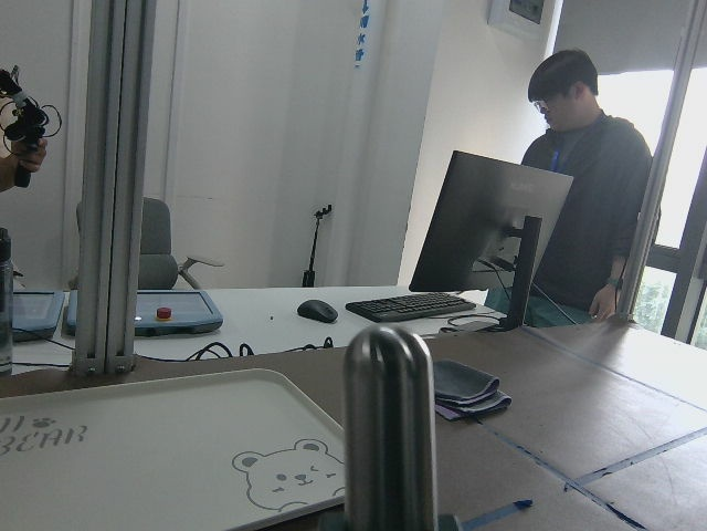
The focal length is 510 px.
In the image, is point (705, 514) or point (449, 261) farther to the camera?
point (449, 261)

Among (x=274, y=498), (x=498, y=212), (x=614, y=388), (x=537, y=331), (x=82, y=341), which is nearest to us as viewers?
(x=274, y=498)

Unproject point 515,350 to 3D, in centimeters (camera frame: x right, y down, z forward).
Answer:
(30.1, 15.2, 96.1)

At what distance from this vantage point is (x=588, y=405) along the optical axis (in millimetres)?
751

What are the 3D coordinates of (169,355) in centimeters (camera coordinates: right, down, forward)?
(-34.4, 16.2, 95.7)

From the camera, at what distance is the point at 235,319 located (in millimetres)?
1223

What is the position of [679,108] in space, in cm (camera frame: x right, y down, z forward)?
(77.7, -38.0, 122.0)

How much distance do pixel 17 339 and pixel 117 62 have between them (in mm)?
616

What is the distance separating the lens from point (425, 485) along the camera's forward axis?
0.107m

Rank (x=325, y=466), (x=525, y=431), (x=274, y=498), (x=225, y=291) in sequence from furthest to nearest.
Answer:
1. (x=225, y=291)
2. (x=525, y=431)
3. (x=325, y=466)
4. (x=274, y=498)

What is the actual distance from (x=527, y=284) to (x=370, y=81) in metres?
1.829

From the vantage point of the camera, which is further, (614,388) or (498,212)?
(498,212)

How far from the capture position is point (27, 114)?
1102 mm

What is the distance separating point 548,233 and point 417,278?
492 mm

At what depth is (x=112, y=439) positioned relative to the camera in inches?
19.51

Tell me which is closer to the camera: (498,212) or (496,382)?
(496,382)

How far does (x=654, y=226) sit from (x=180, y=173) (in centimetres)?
209.7

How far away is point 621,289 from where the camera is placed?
135.6 centimetres

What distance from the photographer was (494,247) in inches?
49.90

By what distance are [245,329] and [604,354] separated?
0.755 meters

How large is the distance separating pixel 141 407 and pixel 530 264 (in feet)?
3.082

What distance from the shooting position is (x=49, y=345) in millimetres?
927

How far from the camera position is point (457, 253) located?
1188mm
